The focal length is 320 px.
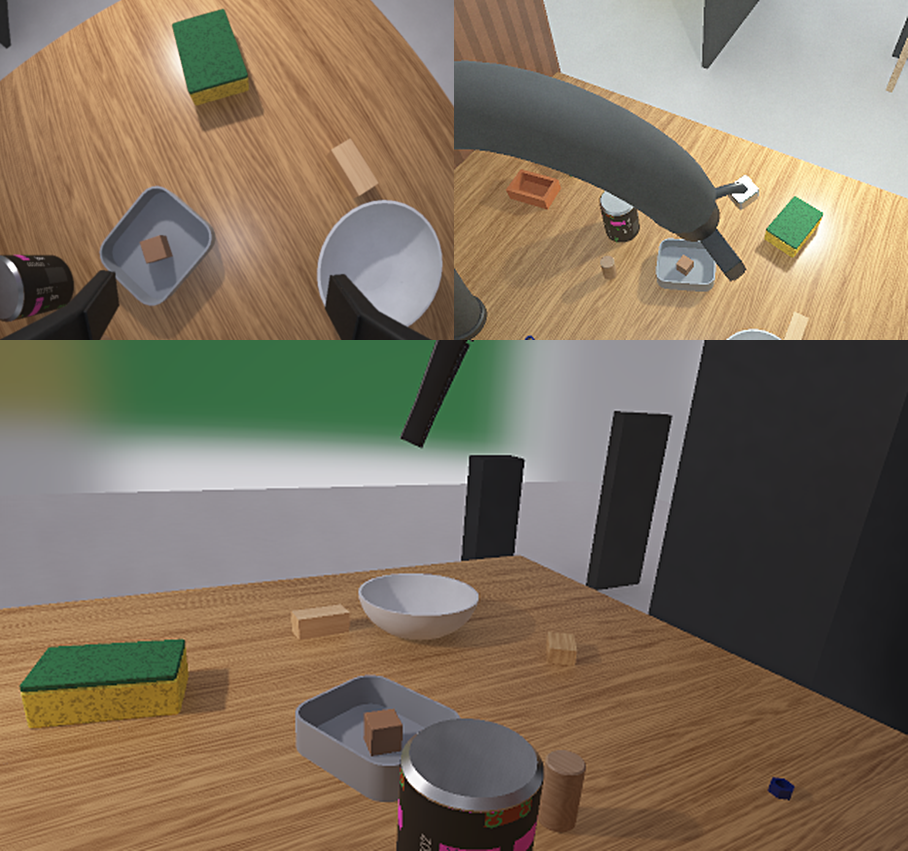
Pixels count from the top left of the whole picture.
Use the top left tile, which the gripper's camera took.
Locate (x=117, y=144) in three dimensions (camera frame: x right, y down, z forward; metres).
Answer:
(-0.143, -0.034, 0.402)

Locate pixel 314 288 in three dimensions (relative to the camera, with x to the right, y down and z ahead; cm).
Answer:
(10.0, 13.6, 33.8)

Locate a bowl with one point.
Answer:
[385, 257]

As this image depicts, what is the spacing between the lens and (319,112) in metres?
0.383

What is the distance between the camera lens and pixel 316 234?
35.2cm

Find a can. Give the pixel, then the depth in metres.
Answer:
[25,286], 0.268 metres

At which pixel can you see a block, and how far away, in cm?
[352, 168], 33.9 cm

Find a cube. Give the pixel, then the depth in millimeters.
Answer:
(155,248), 338 millimeters

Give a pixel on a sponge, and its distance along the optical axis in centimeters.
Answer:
(210, 58), 37.0 centimeters

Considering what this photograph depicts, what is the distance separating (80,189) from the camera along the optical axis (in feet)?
1.292

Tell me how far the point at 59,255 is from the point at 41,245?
0.035 meters

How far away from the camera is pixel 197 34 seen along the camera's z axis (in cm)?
38.0

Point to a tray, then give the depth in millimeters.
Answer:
(150,223), 371 millimeters

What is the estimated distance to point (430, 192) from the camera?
1.135 ft

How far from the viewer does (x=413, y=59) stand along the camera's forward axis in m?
0.387

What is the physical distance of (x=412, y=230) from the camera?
0.316 meters

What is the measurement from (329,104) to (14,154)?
0.464m

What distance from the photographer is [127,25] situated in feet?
1.464
